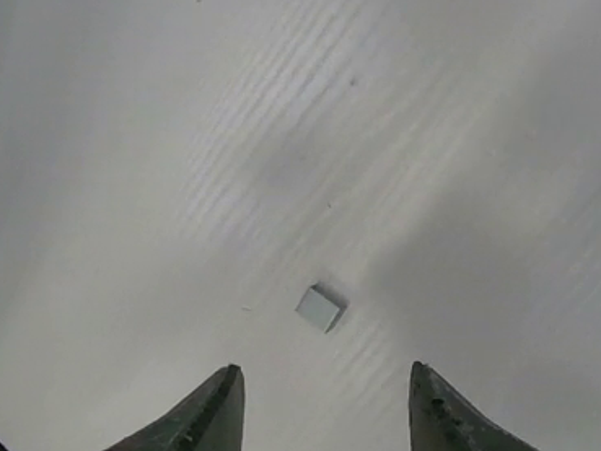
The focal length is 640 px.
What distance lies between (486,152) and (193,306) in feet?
0.367

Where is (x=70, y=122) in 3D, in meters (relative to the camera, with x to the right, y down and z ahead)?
(-0.082, -0.036, 0.239)

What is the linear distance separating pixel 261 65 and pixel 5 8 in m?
0.106

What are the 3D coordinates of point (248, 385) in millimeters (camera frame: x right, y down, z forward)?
(-18, 55, 219)

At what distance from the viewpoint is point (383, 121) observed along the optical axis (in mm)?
193

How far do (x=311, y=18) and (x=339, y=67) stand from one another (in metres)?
0.017

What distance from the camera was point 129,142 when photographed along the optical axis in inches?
9.04

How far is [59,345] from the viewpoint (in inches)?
9.88

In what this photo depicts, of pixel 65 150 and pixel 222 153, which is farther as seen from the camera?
pixel 65 150

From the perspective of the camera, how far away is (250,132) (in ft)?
0.691

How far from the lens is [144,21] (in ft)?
0.732

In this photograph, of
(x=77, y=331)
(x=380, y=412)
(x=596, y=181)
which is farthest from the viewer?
(x=77, y=331)

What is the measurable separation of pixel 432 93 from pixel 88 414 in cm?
17.6

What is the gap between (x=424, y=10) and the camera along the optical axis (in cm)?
18.6

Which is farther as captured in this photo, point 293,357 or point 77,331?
point 77,331

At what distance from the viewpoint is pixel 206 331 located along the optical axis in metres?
0.224

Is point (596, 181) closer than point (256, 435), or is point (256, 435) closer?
point (596, 181)

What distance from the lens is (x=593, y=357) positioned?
0.173m

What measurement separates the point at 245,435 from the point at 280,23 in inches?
5.41

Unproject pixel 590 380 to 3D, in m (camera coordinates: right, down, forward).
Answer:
(0.083, 0.044, 0.174)

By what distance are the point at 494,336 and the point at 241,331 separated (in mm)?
85

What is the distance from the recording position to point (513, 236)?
0.590 ft

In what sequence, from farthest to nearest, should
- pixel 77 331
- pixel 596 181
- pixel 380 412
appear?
pixel 77 331 > pixel 380 412 > pixel 596 181
